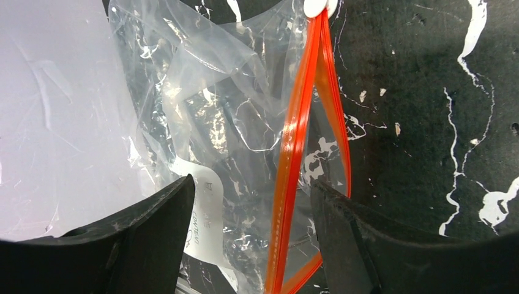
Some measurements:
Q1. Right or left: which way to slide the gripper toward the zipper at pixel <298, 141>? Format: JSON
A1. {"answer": "right"}

